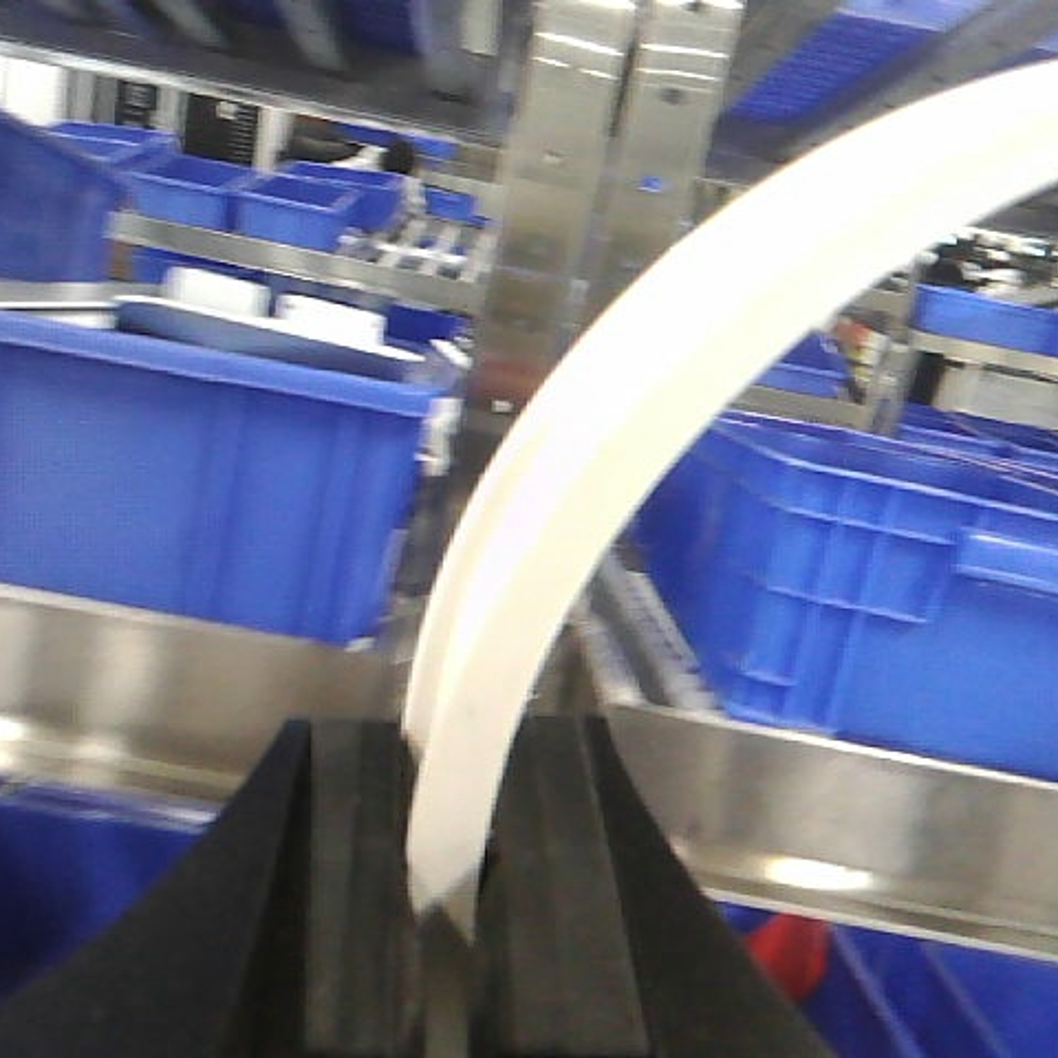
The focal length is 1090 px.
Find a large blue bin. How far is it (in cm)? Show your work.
Location: (1, 446)
Edge pixels: (70, 591), (118, 333)
Span in pixels = sqrt((118 - 70)**2 + (591 - 333)**2) = 262 px
Actual span ~ 14.8 cm
Depth = focal length * actual span / span in pixels = 1090 * 14.8 / 262 = 61.6 cm
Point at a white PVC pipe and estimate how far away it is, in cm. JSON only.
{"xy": [781, 258], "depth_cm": 8.8}
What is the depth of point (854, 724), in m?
0.64
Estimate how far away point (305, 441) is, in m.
0.59
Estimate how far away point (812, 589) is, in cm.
62.8
